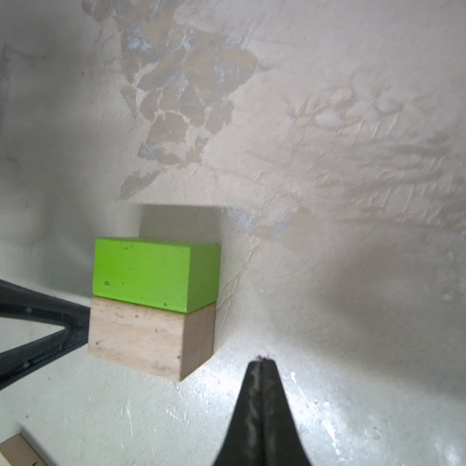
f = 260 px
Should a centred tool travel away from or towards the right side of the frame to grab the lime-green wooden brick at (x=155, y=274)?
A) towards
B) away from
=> B)
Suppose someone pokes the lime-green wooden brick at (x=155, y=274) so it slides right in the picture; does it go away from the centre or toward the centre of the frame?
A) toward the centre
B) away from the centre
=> A)
